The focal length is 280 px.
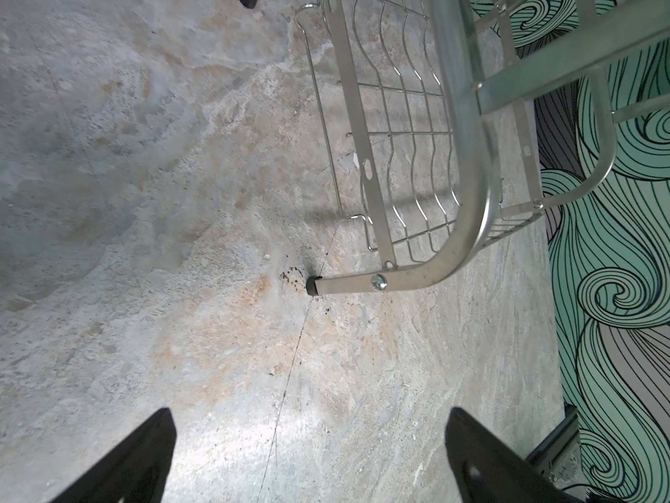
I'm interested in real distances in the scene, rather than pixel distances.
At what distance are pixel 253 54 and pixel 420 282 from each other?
21.1 cm

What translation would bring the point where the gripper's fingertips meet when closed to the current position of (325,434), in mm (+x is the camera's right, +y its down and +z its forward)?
(1, 91, 142)

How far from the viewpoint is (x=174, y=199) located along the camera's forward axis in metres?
0.18

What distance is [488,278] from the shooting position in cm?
45.5

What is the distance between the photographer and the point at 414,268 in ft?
0.51

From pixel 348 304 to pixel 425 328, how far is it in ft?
0.41

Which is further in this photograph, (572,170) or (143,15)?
(572,170)

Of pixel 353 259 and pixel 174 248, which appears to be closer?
pixel 174 248

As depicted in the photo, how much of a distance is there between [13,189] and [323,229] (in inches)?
7.75

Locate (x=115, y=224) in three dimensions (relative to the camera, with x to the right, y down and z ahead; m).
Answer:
(-0.129, -0.015, 0.155)

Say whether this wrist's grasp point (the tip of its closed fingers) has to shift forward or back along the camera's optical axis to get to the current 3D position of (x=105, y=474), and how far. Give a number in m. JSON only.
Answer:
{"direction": "back", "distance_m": 0.033}

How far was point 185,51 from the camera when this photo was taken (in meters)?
0.19

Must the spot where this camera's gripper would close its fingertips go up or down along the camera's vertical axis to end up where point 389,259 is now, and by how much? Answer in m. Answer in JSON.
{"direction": "up", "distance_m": 0.048}

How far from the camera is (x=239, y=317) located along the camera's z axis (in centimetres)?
19.8

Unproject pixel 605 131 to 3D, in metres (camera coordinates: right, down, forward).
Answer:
(0.263, -0.110, 0.304)

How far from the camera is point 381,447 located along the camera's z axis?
10.84 inches

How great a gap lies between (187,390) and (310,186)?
174 millimetres

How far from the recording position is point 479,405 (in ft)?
1.31

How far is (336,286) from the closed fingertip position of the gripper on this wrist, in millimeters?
124

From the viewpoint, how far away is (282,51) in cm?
24.5

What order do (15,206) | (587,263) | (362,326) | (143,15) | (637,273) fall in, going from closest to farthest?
1. (15,206)
2. (143,15)
3. (362,326)
4. (637,273)
5. (587,263)

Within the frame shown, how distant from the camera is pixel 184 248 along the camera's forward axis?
178mm

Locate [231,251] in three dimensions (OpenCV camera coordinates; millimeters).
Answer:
(-75, 0, 199)

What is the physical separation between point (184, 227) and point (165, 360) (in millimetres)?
79

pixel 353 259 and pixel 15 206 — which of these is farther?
pixel 353 259

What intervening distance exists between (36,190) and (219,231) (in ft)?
0.32

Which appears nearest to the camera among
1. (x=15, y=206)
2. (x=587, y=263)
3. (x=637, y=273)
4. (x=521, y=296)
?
(x=15, y=206)
